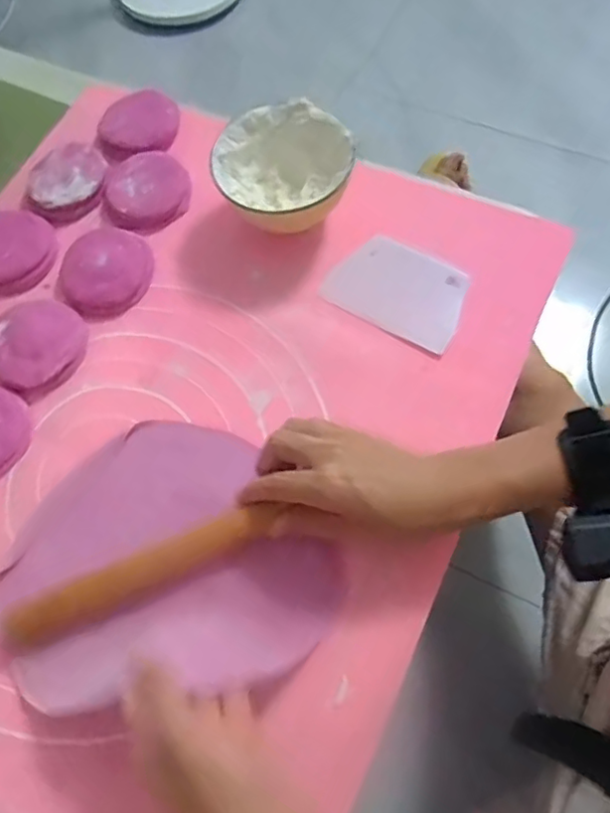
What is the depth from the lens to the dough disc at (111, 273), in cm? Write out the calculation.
Edge pixels: (58, 275), (153, 275)
Real size parallel to the image plane ≈ 8.0 cm
Apparent size = 153 - 58 = 95 px
Focal length ≈ 610 px
Distance from the camera = focal length * real size / apparent size = 610 * 8.0 / 95 = 51.4 cm
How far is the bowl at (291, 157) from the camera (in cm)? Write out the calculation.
Edge pixels: (210, 163), (354, 163)
Real size parallel to the image plane ≈ 12.3 cm
Apparent size = 354 - 210 = 144 px
Distance from the camera = focal length * real size / apparent size = 610 * 12.3 / 144 = 52.1 cm
